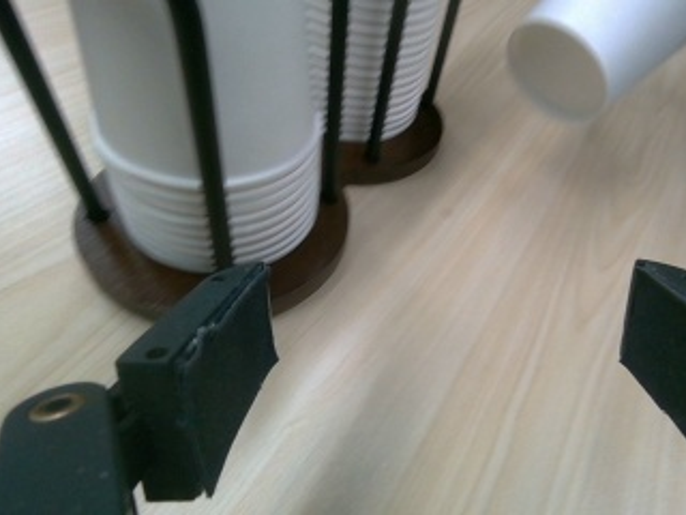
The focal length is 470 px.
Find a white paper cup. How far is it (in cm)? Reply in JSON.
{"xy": [588, 46], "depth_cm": 19.0}
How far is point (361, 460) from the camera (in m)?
0.151
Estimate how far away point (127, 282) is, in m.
0.164
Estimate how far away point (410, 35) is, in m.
0.208
